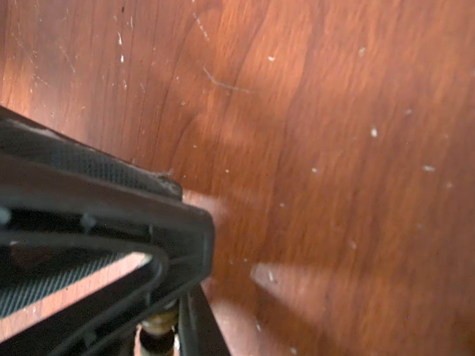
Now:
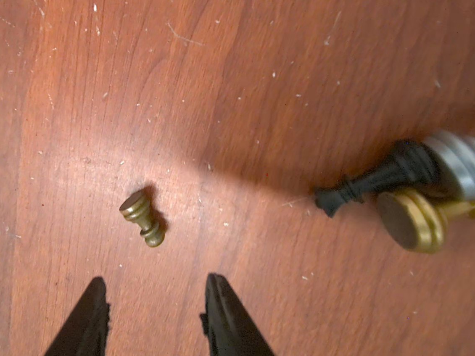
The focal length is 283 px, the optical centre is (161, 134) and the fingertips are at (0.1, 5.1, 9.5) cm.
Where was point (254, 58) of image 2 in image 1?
[335, 107]
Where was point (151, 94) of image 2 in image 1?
[185, 161]
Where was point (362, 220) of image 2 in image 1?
out of view
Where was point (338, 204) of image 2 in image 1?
out of view
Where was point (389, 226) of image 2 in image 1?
out of view
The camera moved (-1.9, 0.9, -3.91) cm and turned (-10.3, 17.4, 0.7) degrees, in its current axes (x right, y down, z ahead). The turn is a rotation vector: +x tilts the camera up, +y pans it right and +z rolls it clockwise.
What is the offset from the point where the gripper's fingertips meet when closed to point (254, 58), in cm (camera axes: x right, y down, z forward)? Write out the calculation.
In image 1: (335, 107)
Lens distortion: small
Corrected for the turn = (335, 107) rotated by (10.3, -17.4, -0.7) degrees = (235, 59)
Parallax in x = 235 − 254 = -19 px
Pixels from centre = 235 − 161 = 74 px
Depth = (focal length × move right − pixels from centre × move ahead) / parallax = (283 × (-1.9) − 74 × (-3.91)) / (-19) = (-537.7 − (-289.34)) / (-19) = -248.36 / (-19) = 13.1 cm
Right of the camera ≈ 4.3 cm
Down from the camera ≈ -3.3 cm
Offset = (right, down, depth) − fingertips = (4.3, -3.3, 13.1) − (0.1, 5.1, 9.5) = (4.2, -8.4, 3.6) cm
Between the fingers? no
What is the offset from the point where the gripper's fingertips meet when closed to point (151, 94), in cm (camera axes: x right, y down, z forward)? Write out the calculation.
In image 1: (185, 161)
Lens distortion: small
Corrected for the turn = (185, 161) rotated by (10.3, -17.4, -0.7) degrees = (98, 110)
Parallax in x = 98 − 151 = -53 px
Pixels from centre = 98 − 161 = -63 px
Depth = (focal length × move right − pixels from centre × move ahead) / parallax = (283 × (-1.9) − (-63) × (-3.91)) / (-53) = (-537.7 − 246.33) / (-53) = -784.03 / (-53) = 14.8 cm
Right of the camera ≈ -0.5 cm
Down from the camera ≈ -1.9 cm
Offset = (right, down, depth) − fingertips = (-0.5, -1.9, 14.8) − (0.1, 5.1, 9.5) = (-0.6, -7.0, 5.3) cm
Between the fingers? no
